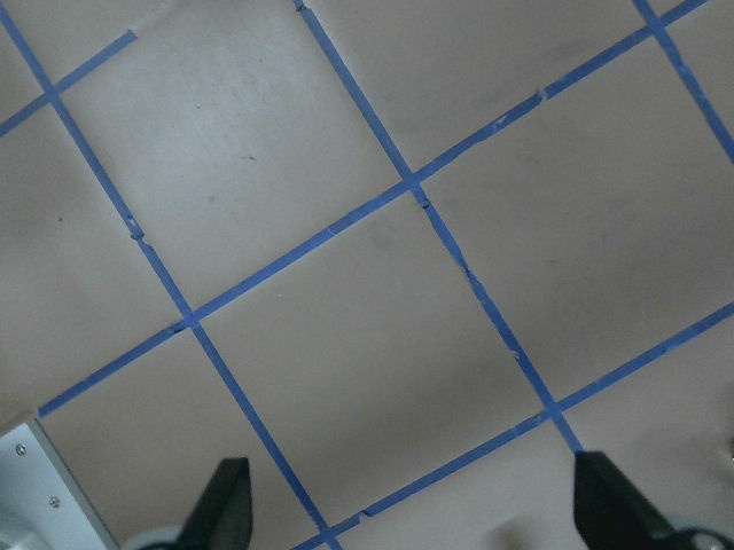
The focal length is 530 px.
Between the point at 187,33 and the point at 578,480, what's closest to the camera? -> point at 578,480
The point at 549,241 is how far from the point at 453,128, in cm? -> 13
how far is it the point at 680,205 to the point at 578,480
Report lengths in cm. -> 38
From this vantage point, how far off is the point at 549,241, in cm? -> 46
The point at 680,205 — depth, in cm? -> 44
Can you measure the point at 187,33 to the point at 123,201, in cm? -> 16
